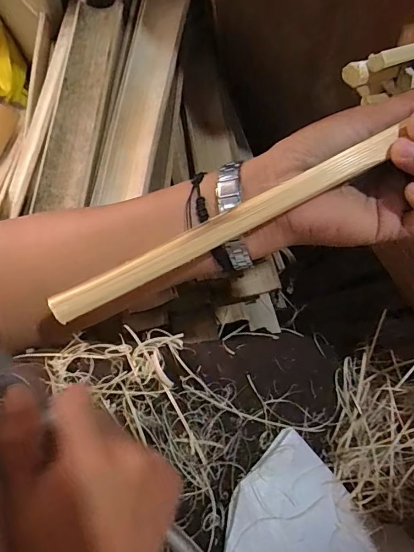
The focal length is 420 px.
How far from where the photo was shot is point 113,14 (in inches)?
23.00

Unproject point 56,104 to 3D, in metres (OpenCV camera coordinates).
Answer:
(-0.202, -0.231, 0.563)

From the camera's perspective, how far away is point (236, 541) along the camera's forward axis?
0.400m

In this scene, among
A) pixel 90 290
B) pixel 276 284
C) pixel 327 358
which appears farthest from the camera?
pixel 276 284

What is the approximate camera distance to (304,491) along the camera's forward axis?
476mm

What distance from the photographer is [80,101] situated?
0.559 meters

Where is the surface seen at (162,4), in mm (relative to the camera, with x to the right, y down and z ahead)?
(-62, -379, 585)

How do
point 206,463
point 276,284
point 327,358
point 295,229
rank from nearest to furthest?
1. point 295,229
2. point 206,463
3. point 327,358
4. point 276,284

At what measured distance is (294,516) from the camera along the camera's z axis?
1.525ft

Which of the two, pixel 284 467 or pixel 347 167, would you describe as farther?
pixel 284 467

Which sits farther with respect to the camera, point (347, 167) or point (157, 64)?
point (157, 64)

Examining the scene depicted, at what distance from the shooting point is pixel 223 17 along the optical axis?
0.594m

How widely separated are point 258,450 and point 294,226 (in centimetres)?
28.5

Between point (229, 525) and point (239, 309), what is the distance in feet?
1.021

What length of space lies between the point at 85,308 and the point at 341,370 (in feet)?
1.271

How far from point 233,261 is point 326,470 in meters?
0.348

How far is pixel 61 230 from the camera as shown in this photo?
0.270 metres

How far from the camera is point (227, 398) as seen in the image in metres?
0.413

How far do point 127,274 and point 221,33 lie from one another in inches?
21.35

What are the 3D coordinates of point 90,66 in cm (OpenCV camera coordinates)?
(-15.7, -28.2, 56.5)

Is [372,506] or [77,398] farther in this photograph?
[372,506]

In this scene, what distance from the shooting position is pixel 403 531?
56.3 cm

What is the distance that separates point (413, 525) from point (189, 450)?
395mm
